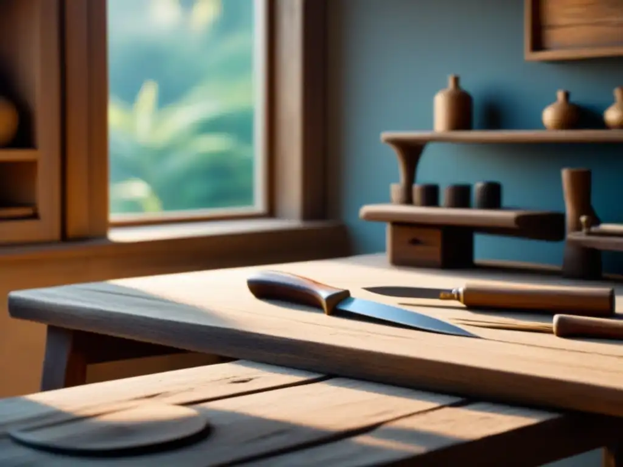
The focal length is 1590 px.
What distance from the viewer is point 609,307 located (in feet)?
7.77

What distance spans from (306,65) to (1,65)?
103 cm

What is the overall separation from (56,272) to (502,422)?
207 centimetres

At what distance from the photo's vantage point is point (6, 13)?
12.3ft

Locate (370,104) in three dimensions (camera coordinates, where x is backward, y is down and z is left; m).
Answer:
(-4.43, -0.36, -0.16)

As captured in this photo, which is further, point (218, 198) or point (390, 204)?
point (218, 198)

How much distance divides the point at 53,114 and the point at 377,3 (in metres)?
1.10

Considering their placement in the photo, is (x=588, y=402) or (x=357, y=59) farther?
(x=357, y=59)

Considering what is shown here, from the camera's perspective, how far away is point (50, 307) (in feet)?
8.53

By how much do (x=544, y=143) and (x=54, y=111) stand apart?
1156mm

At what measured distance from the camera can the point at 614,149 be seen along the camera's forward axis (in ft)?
11.7

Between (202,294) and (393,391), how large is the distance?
84cm

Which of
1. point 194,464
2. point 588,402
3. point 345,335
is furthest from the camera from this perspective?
point 345,335

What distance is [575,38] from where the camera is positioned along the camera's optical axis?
140 inches

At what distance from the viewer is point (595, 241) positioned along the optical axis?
3074mm

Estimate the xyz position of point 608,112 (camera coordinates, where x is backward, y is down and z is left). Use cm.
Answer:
(-335, -26, -63)

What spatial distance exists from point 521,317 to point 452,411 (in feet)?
2.18

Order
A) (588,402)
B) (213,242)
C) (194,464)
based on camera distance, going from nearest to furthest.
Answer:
1. (194,464)
2. (588,402)
3. (213,242)

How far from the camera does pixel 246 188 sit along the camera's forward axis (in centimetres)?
463

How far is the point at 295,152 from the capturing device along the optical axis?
4.56 meters

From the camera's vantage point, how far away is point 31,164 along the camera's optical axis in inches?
145

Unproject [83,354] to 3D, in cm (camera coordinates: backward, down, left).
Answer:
(-267, 20, 38)

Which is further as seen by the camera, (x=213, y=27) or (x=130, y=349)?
(x=213, y=27)
